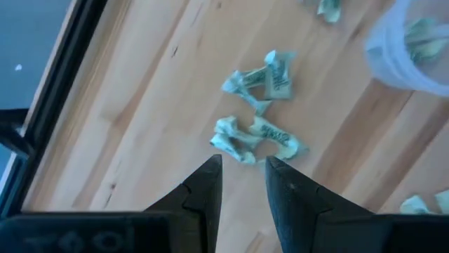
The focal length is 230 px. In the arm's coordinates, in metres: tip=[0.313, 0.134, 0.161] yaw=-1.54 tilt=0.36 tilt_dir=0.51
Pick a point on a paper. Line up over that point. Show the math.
Paper: at (290, 147)
Going straight down, the gripper lands at: (258, 140)
Gap right in the image ≈ 0.037 m
Gap up in the image ≈ -0.007 m
Image right, in the arm's axes = (cos(yaw), sin(yaw)) = (cos(-1.54), sin(-1.54)) = (0.031, -1.000)
Image up, in the arm's axes = (-sin(yaw), cos(yaw)) = (1.000, 0.031)
Move = gap right × image right + gap up × image up = 0.037 × (0.031, -1.000) + (-0.007) × (1.000, 0.031) = (-0.006, -0.037) m
Goal = tip + move = (0.313, 0.134) + (-0.006, -0.037) = (0.307, 0.097) m
Length of the move = √((-0.006)² + (-0.037)²) = 0.037 m
Lined up before moving (within 0.02 m)? 0.037 ≥ 0.02, so no
